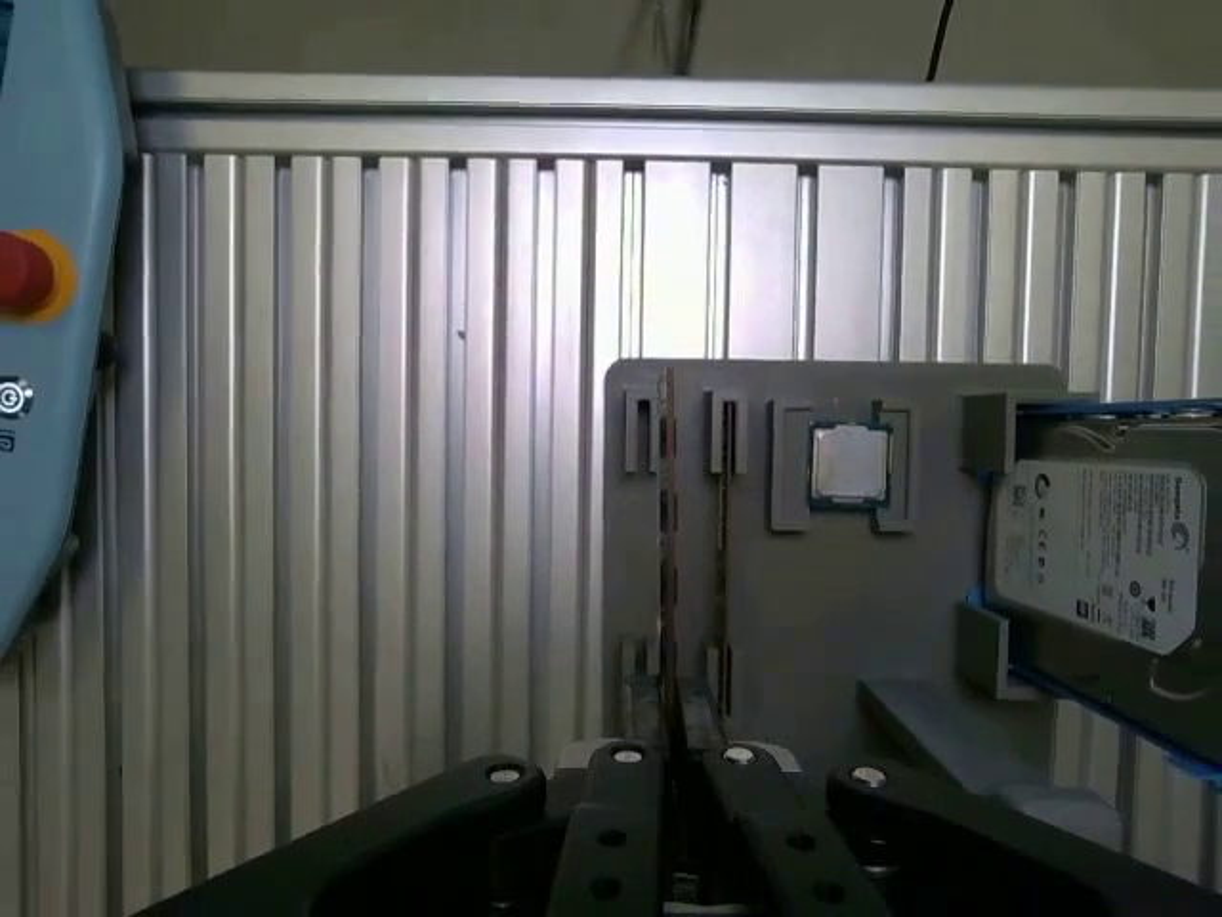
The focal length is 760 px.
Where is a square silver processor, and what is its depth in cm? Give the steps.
Position in the image: (850, 453)
Endpoints: (848, 505), (851, 425)
Size in the image = √((851 − 848)² + (505 − 425)²) = 80 px
Physical size ≈ 3.4 cm
Distance from the camera = focal length × physical size ÷ size in the image = 760 × 3.4 ÷ 80 = 32.3 cm
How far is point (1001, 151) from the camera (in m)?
0.337
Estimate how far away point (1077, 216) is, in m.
0.338
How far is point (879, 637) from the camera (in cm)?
33.8
